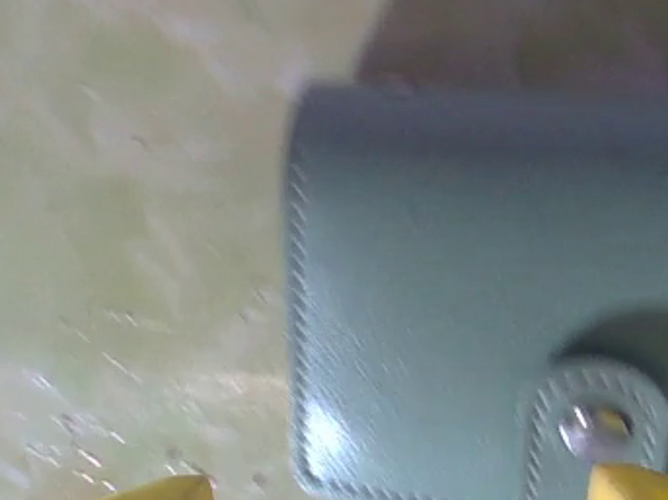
the point at (164, 218) distance from viewpoint ... 16 centimeters.
the point at (376, 436) depth value ... 13 centimeters.
camera-to-point at (296, 329) distance ... 13 centimeters.
